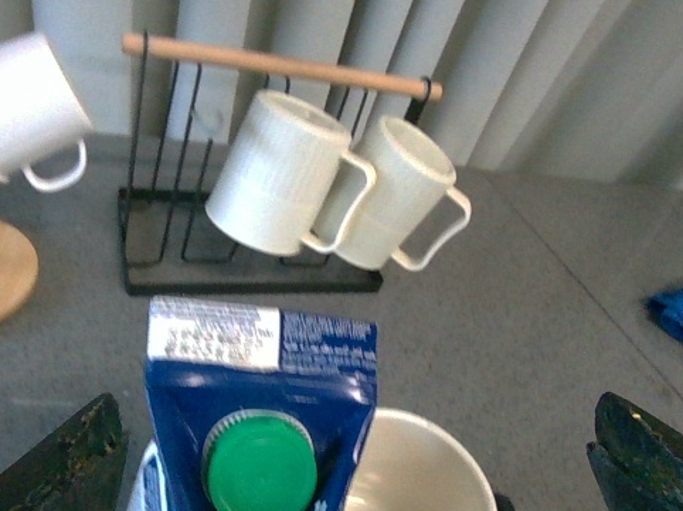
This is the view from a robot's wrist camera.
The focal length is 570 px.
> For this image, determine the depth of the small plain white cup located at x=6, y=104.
Roughly 308 mm.
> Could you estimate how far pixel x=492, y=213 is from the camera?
Roughly 737 mm.
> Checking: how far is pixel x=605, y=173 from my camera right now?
Roughly 963 mm.
